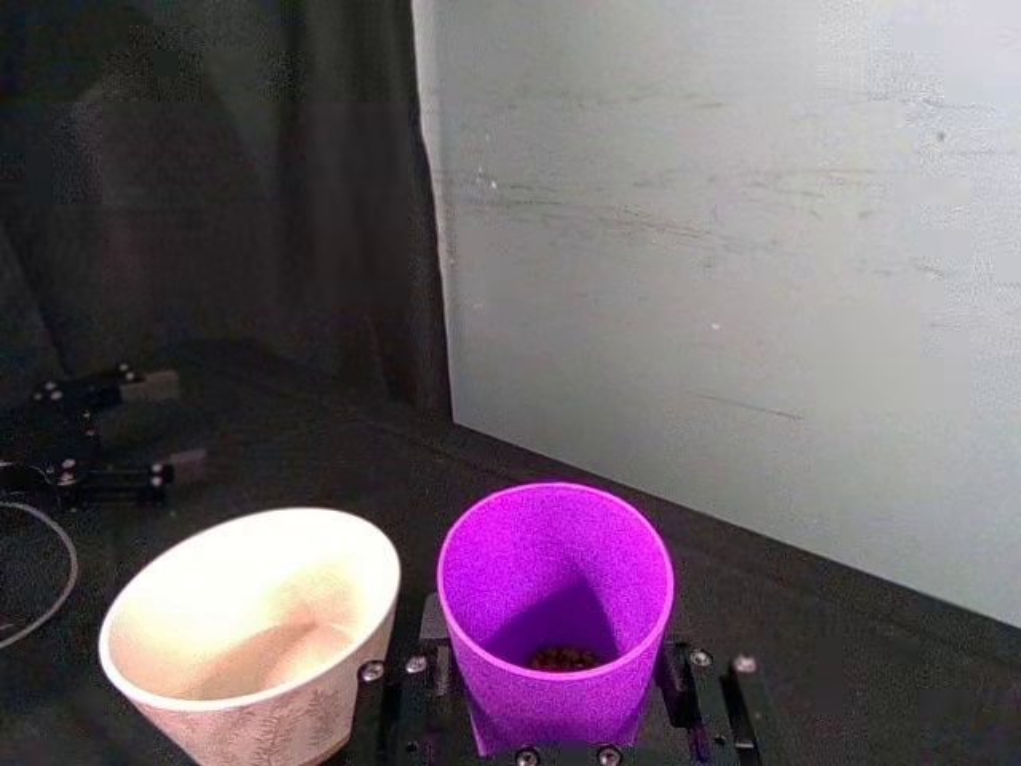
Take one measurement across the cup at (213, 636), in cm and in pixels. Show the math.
Physical size ≈ 12.8 cm
Edge pixels: (99, 636), (390, 636)
Apparent size = 390 − 99 = 291 px
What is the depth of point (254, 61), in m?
0.77
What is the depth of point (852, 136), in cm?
58.1
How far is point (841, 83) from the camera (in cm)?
57.3
